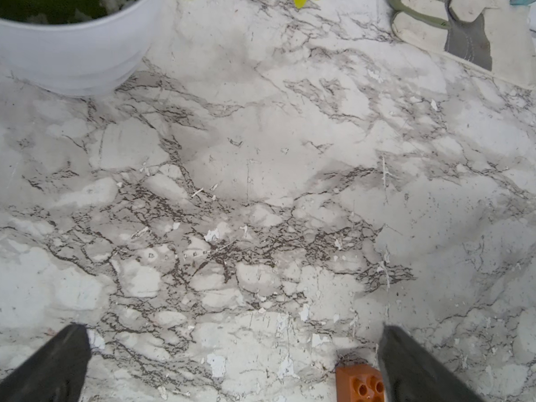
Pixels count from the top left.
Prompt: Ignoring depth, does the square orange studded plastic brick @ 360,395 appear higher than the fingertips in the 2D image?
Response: no

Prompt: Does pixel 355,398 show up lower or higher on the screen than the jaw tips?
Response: lower

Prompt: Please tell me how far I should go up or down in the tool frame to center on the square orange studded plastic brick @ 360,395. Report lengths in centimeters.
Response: down 17

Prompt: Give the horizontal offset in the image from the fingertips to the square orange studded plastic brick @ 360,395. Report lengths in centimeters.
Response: right 10

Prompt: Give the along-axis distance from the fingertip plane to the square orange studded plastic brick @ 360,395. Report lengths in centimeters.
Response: 7

